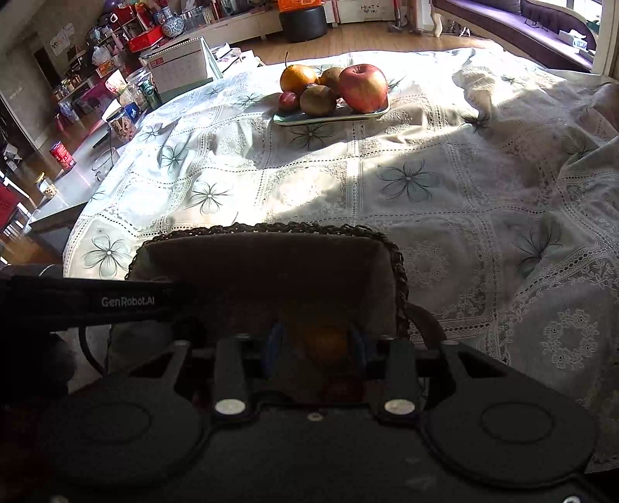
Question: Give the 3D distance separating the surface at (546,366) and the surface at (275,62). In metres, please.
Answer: 2.301 metres

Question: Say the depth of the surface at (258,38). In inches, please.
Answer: 92.2 inches

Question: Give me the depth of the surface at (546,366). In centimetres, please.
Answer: 13.9 centimetres

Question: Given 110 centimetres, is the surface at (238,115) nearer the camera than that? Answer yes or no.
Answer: yes

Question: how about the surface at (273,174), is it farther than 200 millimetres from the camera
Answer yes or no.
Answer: yes

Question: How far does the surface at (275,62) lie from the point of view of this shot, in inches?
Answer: 71.1 inches

